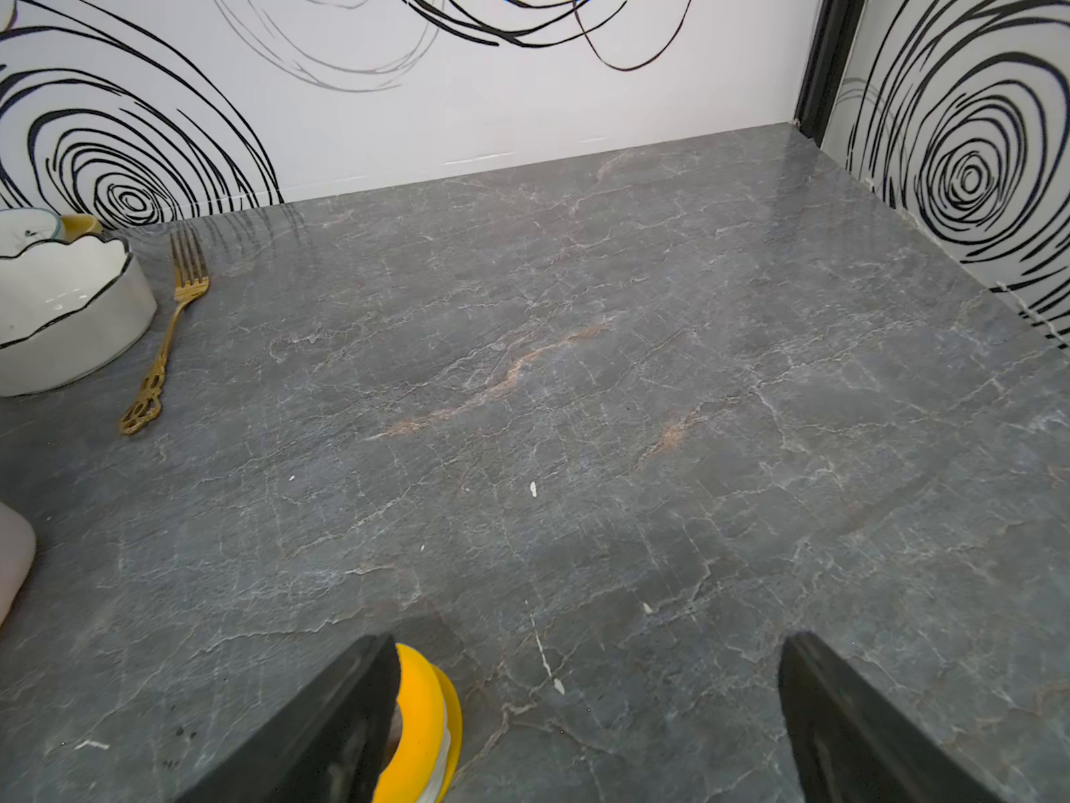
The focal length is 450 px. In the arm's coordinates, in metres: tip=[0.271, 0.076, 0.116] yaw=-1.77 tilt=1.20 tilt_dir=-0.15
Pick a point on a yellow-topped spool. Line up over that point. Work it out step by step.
Yellow-topped spool: at (433, 709)
Going straight down, the gripper lands at: (623, 738)
Error right in the picture ≈ -0.067 m
Error up in the picture ≈ 0.005 m
Picture right, in the arm's axes = (cos(yaw), sin(yaw)) = (cos(-1.77), sin(-1.77)) = (-0.198, -0.980)
Picture up, in the arm's axes = (-sin(yaw), cos(yaw)) = (0.980, -0.198)
Move = error right × picture right + error up × picture up = -0.067 × (-0.198, -0.980) + 0.005 × (0.980, -0.198) = (0.018, 0.065) m
Target = tip + move = (0.271, 0.076) + (0.018, 0.065) = (0.289, 0.141) m
Distance to move = √(0.018² + 0.065²) = 0.067 m
Lined up already (within 0.02 m)? 0.067 ≥ 0.02, so no
